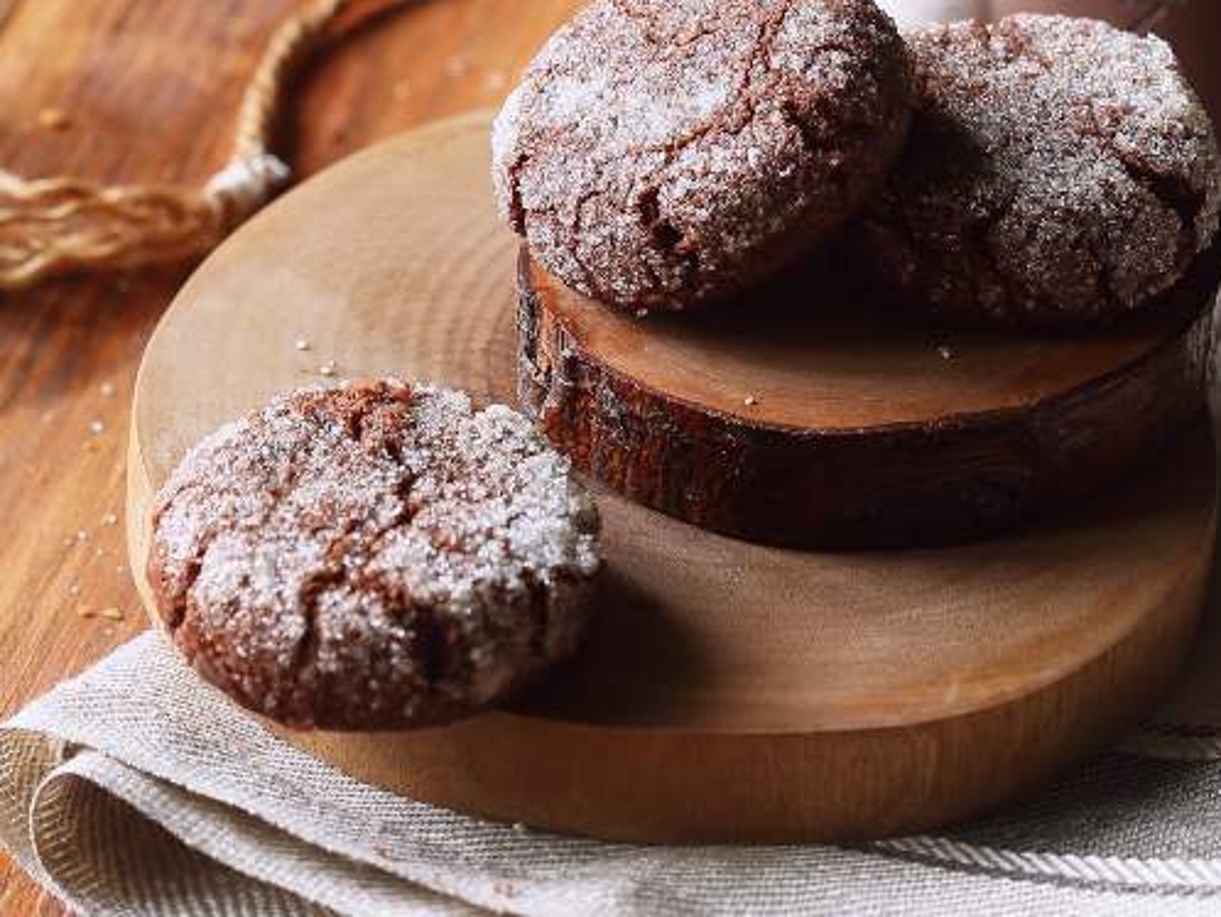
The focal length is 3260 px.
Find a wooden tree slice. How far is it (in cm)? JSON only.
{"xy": [695, 604], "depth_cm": 44.6}
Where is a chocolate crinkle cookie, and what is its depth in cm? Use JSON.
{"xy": [376, 557], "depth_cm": 41.6}
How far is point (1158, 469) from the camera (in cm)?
47.1
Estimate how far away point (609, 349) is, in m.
0.453
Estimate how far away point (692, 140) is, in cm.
44.2
